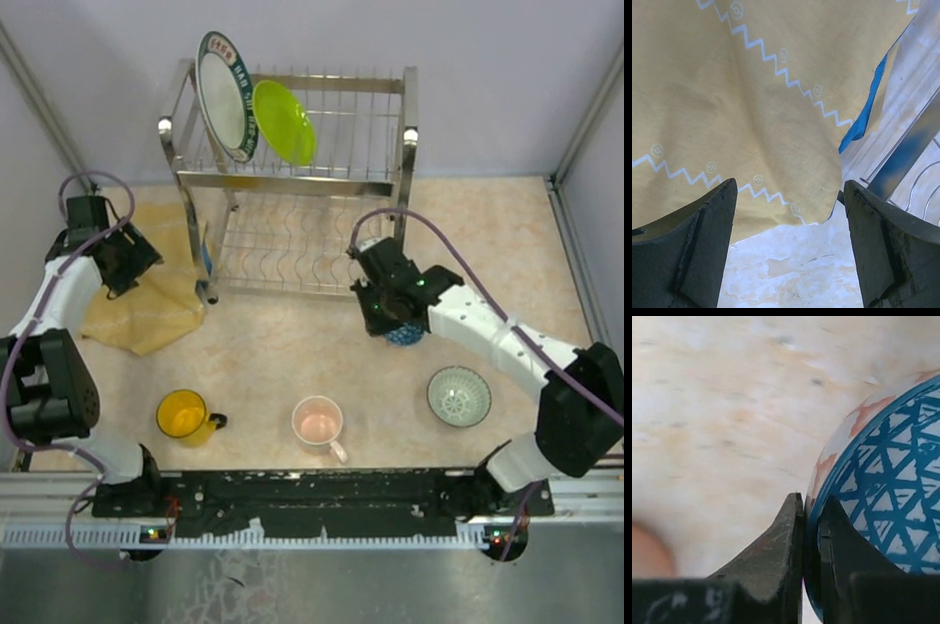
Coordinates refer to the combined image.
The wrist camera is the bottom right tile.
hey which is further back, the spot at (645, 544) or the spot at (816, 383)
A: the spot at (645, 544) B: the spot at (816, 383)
A
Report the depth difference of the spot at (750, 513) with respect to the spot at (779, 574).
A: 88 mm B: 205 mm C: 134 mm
B
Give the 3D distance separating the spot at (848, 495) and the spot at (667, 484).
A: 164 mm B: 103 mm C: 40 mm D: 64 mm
A
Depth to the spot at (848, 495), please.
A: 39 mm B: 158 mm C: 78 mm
B
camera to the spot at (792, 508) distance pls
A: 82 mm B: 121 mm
B
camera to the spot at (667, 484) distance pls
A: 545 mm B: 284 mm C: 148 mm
B
